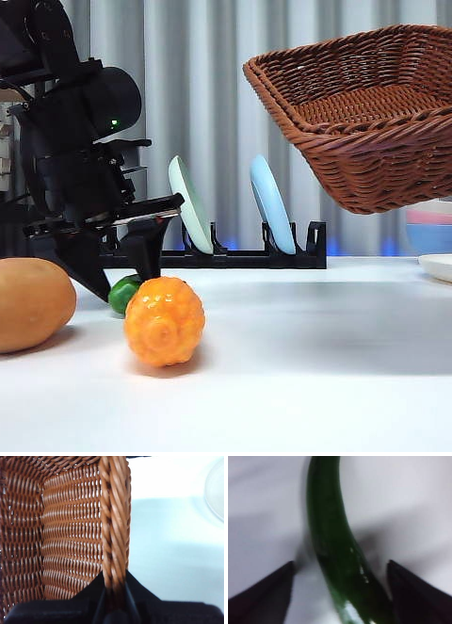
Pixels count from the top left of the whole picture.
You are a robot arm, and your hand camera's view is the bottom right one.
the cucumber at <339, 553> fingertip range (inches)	0.7
